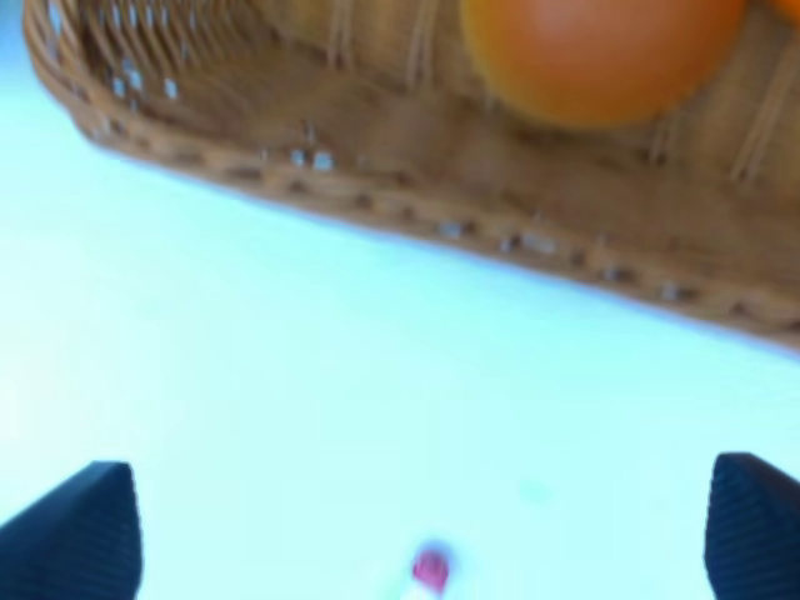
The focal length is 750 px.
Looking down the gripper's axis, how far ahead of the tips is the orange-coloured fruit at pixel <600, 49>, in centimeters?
about 10.6 centimeters

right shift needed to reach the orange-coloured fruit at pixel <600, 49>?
yes

